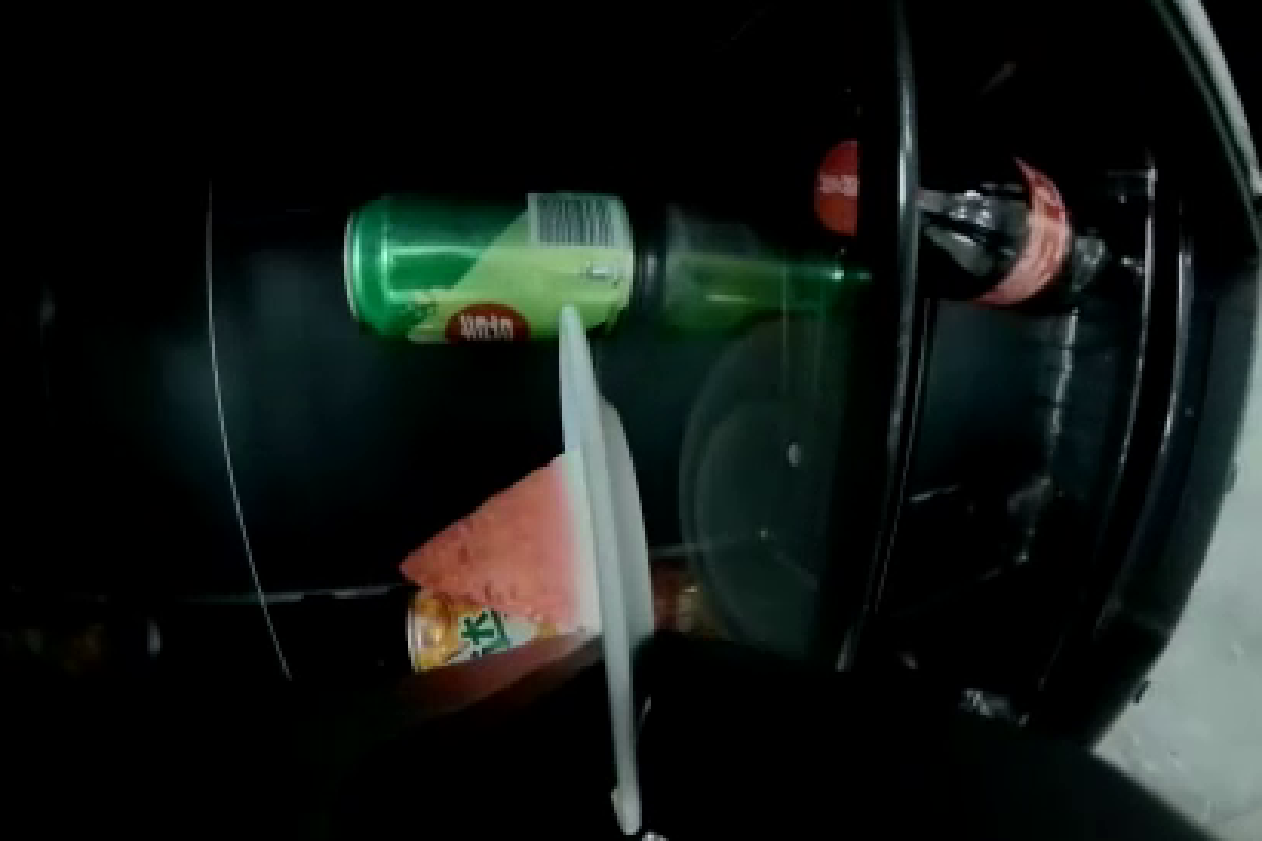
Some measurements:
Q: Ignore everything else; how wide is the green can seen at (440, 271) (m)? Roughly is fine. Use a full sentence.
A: A grasp on the green can seen at (440, 271) requires a jaw opening of about 0.05 metres.
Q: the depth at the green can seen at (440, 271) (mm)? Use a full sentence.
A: The camera sees the green can seen at (440, 271) at a depth of 159 millimetres.
